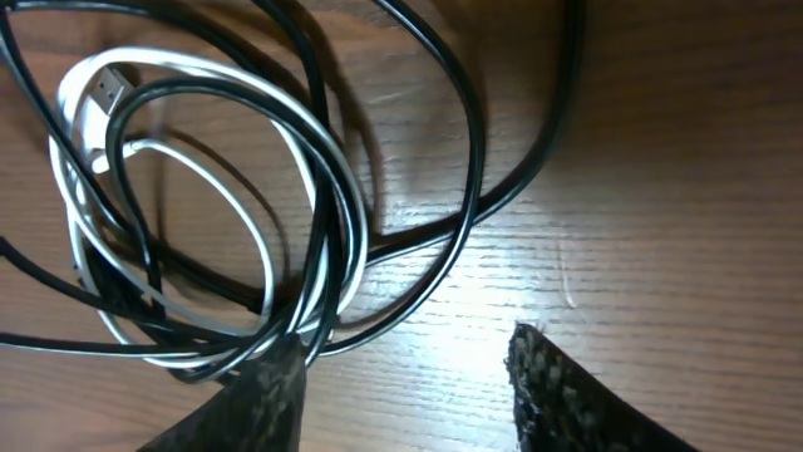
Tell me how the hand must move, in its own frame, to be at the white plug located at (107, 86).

Move 0.101 metres left, 0.057 metres up and 0.074 metres forward.

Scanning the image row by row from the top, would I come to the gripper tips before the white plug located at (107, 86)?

No.

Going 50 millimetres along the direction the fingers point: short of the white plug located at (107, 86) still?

yes

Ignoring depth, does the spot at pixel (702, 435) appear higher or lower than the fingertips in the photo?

In the photo, the spot at pixel (702, 435) appears lower than the fingertips.

